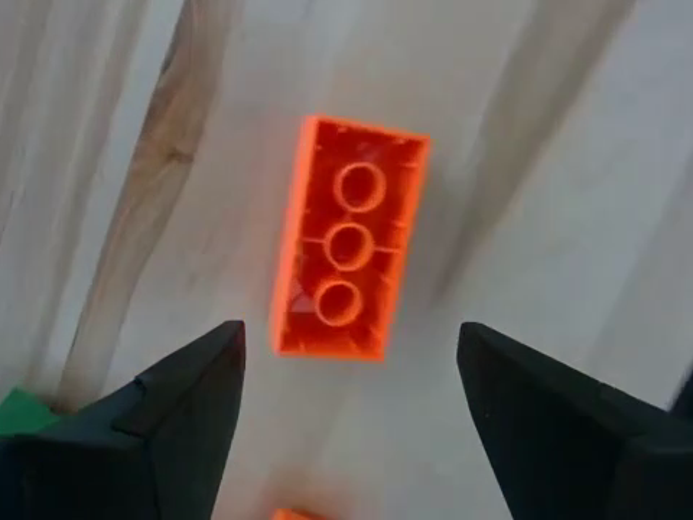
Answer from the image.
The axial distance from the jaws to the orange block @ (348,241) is 3.2 cm.
